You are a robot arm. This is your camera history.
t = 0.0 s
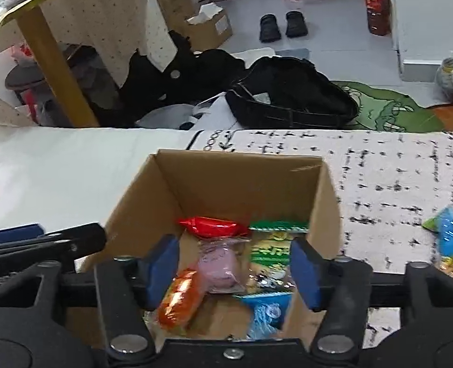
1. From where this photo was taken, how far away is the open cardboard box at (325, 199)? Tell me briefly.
Its depth is about 0.236 m.
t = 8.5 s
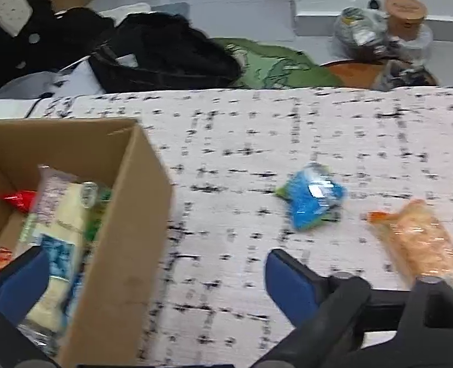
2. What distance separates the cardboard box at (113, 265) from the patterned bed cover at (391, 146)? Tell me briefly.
It comes to 0.256 m.
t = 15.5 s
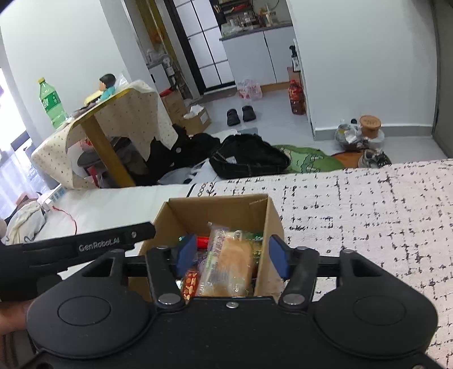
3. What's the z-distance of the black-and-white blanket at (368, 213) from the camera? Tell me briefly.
Close to 0.284 m.
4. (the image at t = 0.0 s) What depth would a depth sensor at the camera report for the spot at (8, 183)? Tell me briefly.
Somewhere near 0.557 m.
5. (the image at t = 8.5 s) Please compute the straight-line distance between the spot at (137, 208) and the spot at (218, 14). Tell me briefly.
About 1.389 m apart.
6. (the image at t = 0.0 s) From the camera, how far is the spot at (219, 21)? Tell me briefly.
The camera is 1.764 m from the spot at (219, 21).
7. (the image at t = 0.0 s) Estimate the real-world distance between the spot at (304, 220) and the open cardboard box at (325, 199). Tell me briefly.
Around 0.065 m.
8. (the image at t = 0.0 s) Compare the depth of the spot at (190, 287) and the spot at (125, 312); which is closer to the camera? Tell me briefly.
The nearer one is the spot at (125, 312).
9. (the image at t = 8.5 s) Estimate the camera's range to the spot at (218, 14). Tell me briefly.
Looks like 1.469 m.
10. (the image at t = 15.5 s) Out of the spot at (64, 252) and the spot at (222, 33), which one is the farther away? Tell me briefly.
The spot at (222, 33) sits farther back.
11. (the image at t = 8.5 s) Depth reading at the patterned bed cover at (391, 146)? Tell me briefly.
Maybe 0.341 m.
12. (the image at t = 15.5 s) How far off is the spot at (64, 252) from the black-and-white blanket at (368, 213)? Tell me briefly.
The distance is about 0.369 m.
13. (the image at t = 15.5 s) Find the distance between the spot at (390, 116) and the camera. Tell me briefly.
1.029 m, roughly.
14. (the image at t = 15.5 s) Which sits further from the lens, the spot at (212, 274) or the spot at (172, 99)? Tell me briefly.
I think the spot at (172, 99).
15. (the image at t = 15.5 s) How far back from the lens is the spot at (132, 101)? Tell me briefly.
Maybe 0.934 m.
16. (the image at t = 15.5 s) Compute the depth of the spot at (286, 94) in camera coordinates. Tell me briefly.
2.013 m from the camera.
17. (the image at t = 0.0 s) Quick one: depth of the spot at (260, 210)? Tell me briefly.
0.310 m or so.
